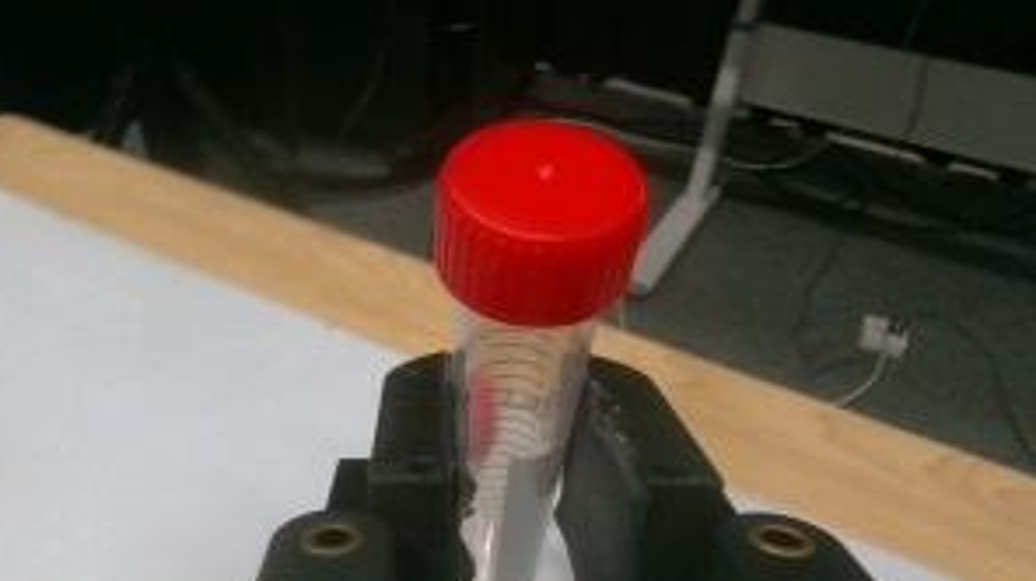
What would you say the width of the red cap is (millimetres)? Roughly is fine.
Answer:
16 mm
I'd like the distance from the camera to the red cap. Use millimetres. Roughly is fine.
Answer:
57 mm
